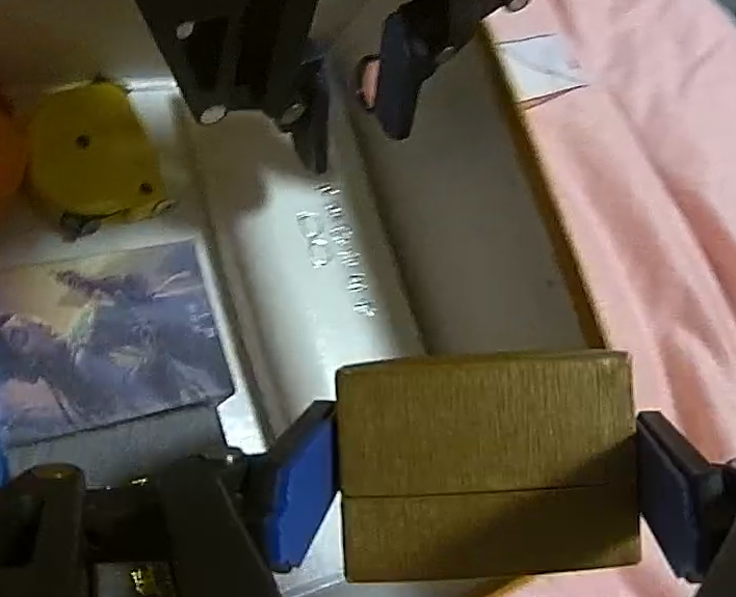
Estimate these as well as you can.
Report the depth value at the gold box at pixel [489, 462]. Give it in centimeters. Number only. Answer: 13.0
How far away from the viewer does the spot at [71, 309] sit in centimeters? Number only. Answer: 25.1
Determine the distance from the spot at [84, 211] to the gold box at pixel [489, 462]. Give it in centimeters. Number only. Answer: 19.5
